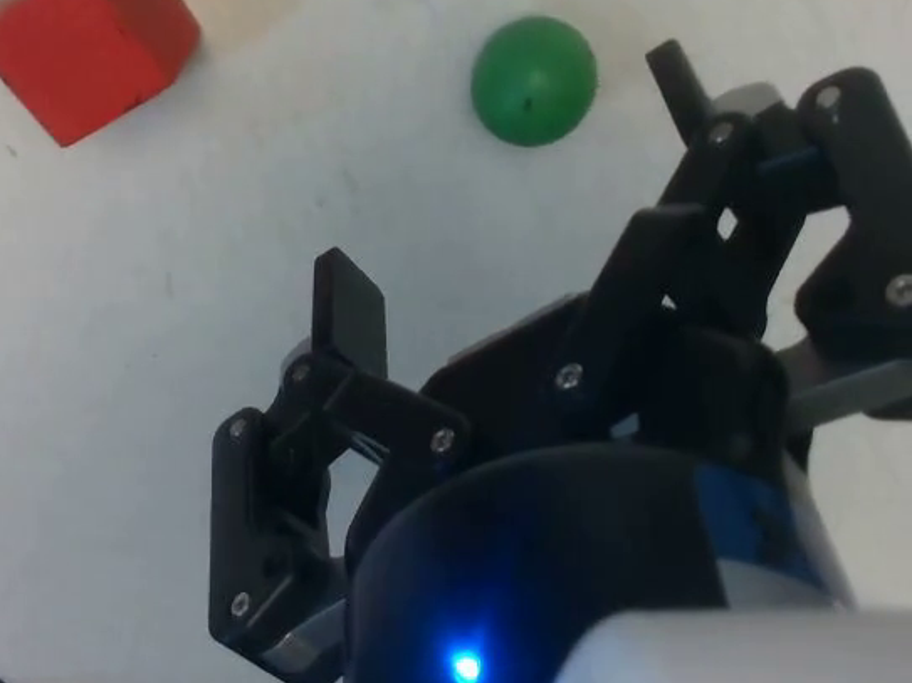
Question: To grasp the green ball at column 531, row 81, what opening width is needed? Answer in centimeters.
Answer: 4.3 cm

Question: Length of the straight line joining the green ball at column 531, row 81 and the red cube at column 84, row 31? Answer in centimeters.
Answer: 14.6 cm

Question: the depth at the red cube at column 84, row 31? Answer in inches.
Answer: 12.9 in

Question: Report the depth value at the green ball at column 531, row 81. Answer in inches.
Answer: 13.4 in

